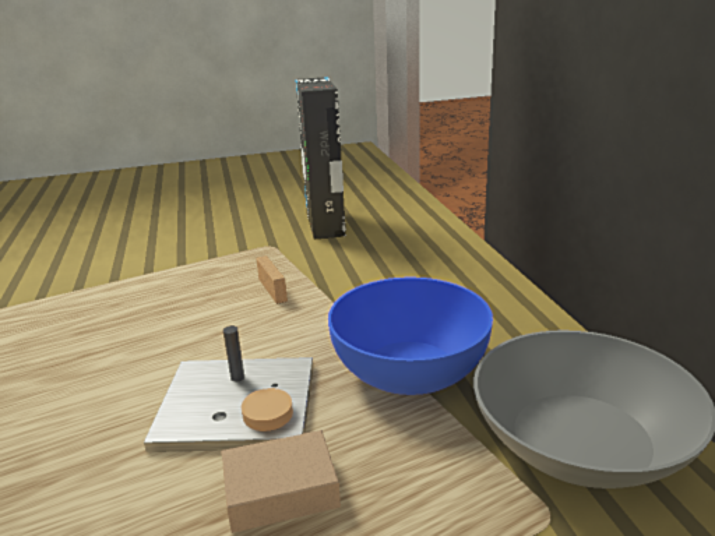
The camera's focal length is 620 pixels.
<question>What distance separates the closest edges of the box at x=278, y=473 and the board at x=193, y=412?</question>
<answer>0.9 cm</answer>
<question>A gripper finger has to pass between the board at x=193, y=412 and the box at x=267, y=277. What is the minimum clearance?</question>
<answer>9.8 cm</answer>
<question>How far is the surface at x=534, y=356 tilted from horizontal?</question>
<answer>58°</answer>
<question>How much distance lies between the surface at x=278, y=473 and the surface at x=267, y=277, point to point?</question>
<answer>25.1 cm</answer>
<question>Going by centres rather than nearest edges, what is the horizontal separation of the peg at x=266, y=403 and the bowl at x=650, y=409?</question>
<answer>19.9 cm</answer>
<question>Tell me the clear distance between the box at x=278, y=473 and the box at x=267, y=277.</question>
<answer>20.1 cm</answer>
